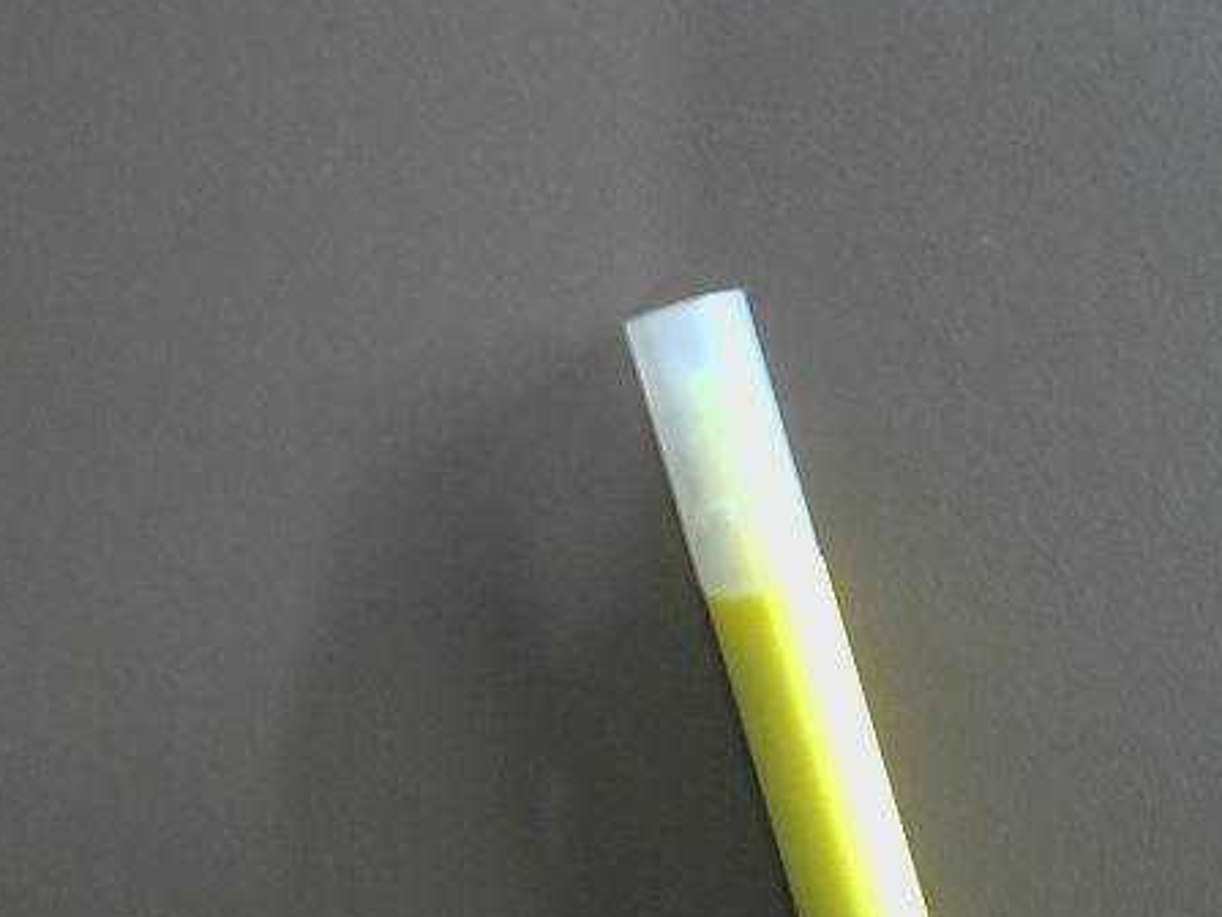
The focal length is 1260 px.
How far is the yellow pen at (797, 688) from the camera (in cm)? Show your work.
True size ≈ 1.5 cm
Opposite edges: (738, 706), (856, 671)
Apparent size = √((856 − 738)² + (706 − 671)²) = 123 px
Distance = focal length × true size ÷ apparent size = 1260 × 1.5 ÷ 123 = 15.4 cm
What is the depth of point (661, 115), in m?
0.16
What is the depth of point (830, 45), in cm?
16.2
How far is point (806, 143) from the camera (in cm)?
16.2
